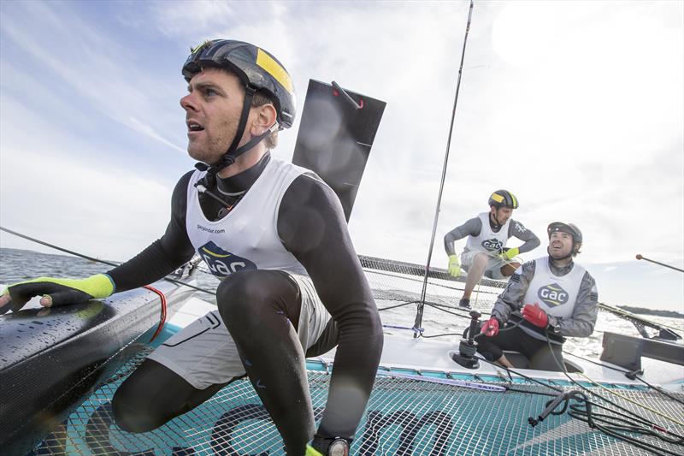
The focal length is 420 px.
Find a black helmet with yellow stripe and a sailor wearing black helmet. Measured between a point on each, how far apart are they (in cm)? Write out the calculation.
Black helmet with yellow stripe: pixel (252, 80), depth ≈ 107.9 cm
Sailor wearing black helmet: pixel (545, 304), depth ≈ 253.7 cm
Gap across the image ≈ 169.2 cm
Depth gap = 253.7 − 107.9 = 145.8 cm
Straight-line distance = √(gap across the image² + depth gap²) = √(169.2² + 145.8²) = 223.4 cm
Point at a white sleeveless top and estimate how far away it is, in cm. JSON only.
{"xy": [244, 226], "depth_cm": 100.2}
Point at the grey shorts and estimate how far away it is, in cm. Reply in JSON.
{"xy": [218, 346], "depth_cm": 105.8}
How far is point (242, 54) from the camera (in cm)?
108.4
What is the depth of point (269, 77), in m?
1.113
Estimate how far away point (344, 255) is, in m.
0.846
